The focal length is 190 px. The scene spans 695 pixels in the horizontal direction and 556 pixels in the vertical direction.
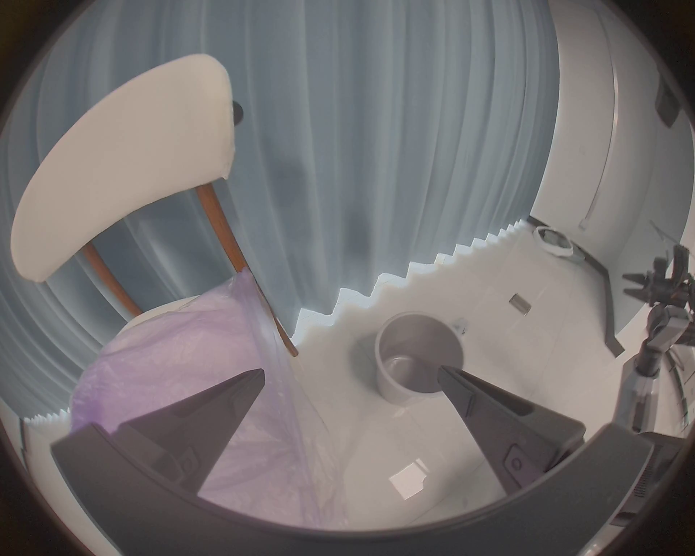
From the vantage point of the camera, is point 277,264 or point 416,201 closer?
point 277,264

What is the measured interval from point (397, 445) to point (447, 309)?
57.8 centimetres

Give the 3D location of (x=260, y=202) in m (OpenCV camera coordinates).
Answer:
(-0.210, -0.185, 0.414)

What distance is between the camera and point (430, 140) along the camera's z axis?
0.480 meters

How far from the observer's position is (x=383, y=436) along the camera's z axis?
445mm

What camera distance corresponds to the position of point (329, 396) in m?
0.543

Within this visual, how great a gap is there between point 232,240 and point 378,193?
1.288 ft

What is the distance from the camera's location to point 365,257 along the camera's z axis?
67.4 centimetres

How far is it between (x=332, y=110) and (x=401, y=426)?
0.886m

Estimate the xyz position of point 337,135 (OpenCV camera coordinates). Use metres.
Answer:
(-0.024, -0.380, 0.425)

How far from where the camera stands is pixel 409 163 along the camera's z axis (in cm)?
55.4

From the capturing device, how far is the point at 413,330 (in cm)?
52.2

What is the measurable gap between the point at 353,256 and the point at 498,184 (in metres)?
0.962

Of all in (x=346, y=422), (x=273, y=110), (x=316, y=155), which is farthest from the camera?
(x=346, y=422)

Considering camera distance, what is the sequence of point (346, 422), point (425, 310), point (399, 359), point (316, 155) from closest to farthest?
point (316, 155)
point (346, 422)
point (399, 359)
point (425, 310)

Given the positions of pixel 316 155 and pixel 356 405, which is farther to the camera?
pixel 356 405

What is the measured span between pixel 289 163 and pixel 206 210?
8.68 inches

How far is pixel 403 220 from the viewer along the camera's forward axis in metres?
0.697

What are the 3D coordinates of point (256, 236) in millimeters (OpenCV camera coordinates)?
(-218, -102, 421)

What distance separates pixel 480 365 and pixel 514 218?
4.523 feet

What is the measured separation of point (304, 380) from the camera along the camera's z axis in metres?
0.586

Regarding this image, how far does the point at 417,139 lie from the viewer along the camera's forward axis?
493 mm

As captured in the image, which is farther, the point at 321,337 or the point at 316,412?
the point at 321,337
